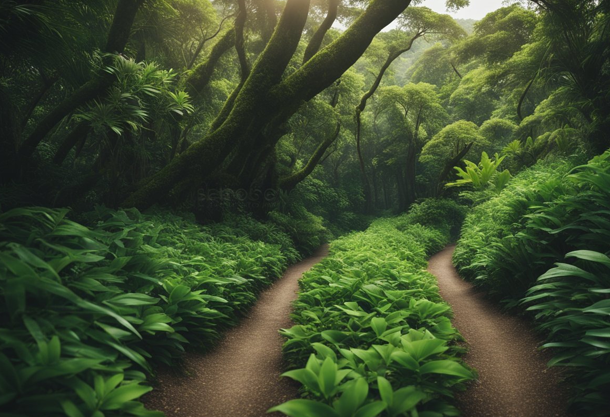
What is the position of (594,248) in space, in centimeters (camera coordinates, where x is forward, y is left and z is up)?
(297, -284, -39)

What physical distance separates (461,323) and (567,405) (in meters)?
1.85

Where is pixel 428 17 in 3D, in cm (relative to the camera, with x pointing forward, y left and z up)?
(1462, -590, 913)

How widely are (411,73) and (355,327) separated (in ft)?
111

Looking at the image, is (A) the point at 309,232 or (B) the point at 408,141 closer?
(A) the point at 309,232

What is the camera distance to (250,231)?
326 inches

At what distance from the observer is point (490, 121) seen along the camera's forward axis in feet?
53.7

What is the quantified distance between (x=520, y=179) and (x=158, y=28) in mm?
11380

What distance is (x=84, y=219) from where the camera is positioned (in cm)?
406

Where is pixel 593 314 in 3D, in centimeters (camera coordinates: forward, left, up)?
(230, -219, -81)

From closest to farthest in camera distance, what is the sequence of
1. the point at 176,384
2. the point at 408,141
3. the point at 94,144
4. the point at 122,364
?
the point at 122,364 < the point at 176,384 < the point at 94,144 < the point at 408,141

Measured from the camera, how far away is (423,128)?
20.9 m

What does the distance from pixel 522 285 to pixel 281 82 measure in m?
5.44

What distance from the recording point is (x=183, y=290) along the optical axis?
3.21 metres

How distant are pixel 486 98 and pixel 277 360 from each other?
82.5 ft

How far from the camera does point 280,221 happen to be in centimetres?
1034

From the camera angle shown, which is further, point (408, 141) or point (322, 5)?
point (408, 141)

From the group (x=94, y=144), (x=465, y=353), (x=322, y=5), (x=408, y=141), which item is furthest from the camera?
(x=408, y=141)

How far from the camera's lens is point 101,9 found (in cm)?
505

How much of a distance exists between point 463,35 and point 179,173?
16914 millimetres

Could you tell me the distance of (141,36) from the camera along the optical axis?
9034 mm

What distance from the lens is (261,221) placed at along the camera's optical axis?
989 centimetres

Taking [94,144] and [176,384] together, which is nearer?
[176,384]
